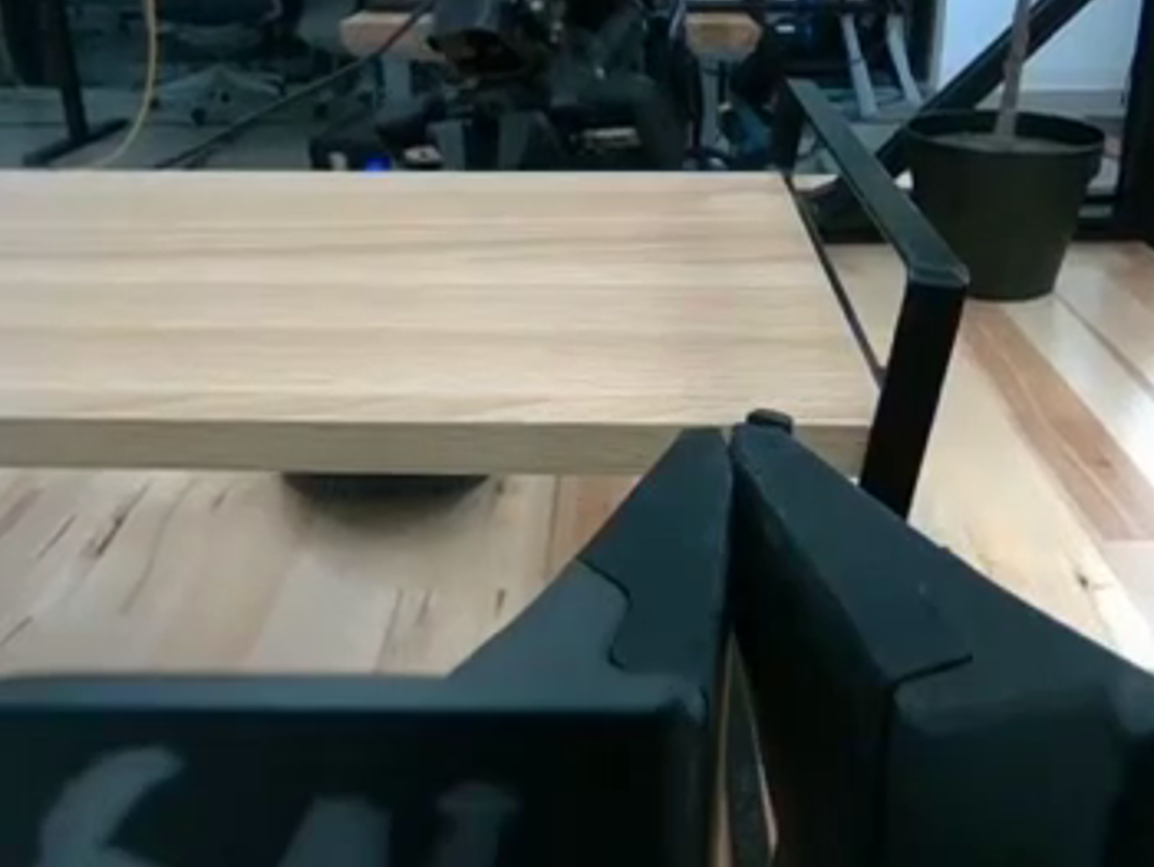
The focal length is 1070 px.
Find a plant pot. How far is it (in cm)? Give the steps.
Position in the image: (1000, 189)
Edges: (1003, 140), (1003, 298)
Size in pixels = 298 − 140 = 158 px
Real size ≈ 9.8 cm
Distance from the camera = focal length × real size ÷ size in pixels = 1070 × 9.8 ÷ 158 = 66.4 cm
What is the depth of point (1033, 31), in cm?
67.9
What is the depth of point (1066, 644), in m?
0.062
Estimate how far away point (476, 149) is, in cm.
58.2
